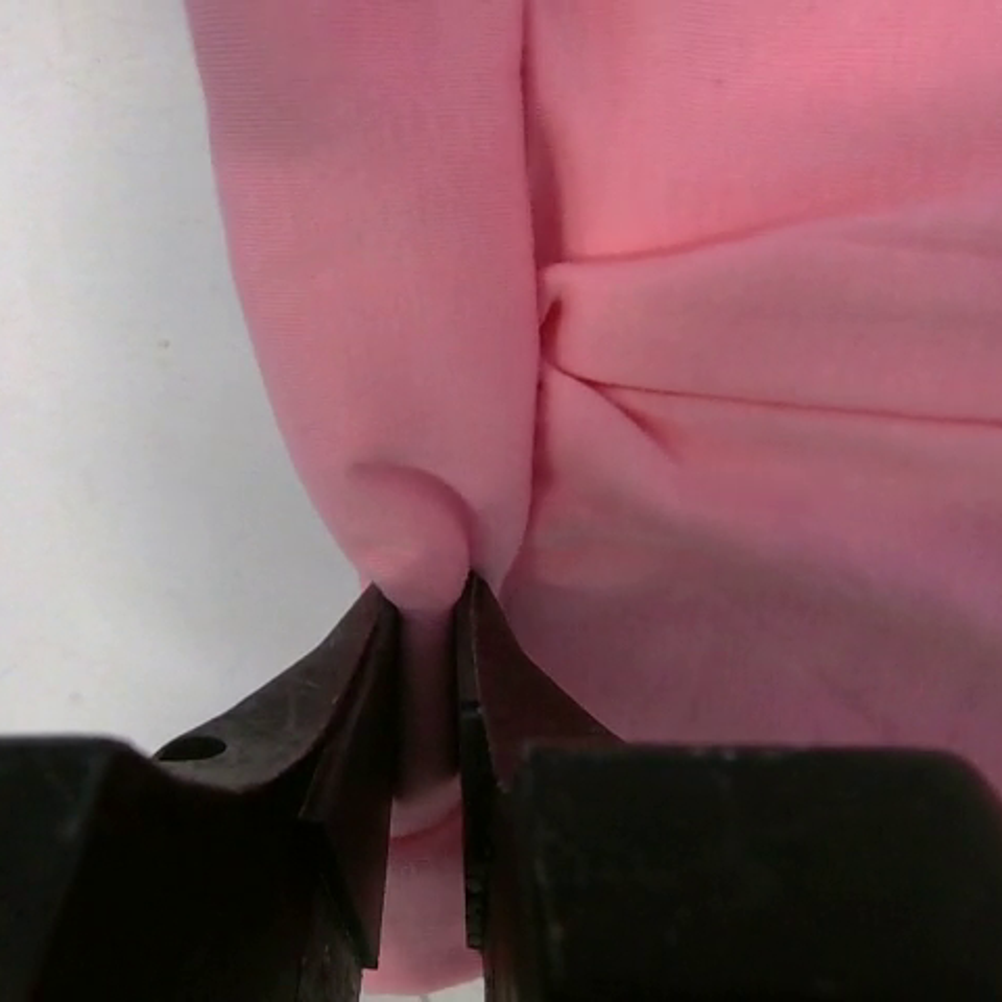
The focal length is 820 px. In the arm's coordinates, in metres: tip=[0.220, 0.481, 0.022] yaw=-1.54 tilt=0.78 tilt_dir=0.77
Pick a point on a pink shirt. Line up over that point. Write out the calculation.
Pink shirt: pixel (779, 251)
Where the gripper would land: (452, 586)
Error right in the image ~ 0.054 m
Error up in the image ~ 0.061 m
Image right, in the arm's axes = (cos(yaw), sin(yaw)) = (cos(-1.54), sin(-1.54)) = (0.031, -1.000)
Image up, in the arm's axes = (-sin(yaw), cos(yaw)) = (1.000, 0.031)
Move = error right * image right + error up * image up = 0.054 * (0.031, -1.000) + 0.061 * (1.000, 0.031) = (0.063, -0.052) m
New position = tip + move = (0.220, 0.481) + (0.063, -0.052) = (0.283, 0.429) m
Length of the move = sqrt(0.063**2 + (-0.052)**2) = 0.082 m
Lined up already (within 0.02 m)? 0.082 >= 0.02, so no
